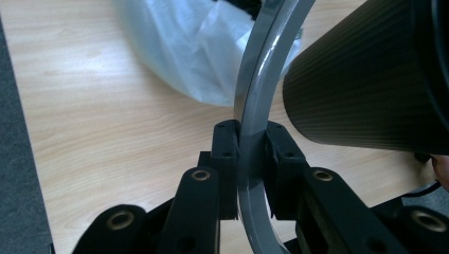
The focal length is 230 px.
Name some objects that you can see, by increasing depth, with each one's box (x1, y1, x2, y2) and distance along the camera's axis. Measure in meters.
- black ribbed cylinder: [284, 0, 449, 155], 0.223 m
- clear plastic bag: [115, 0, 254, 106], 0.254 m

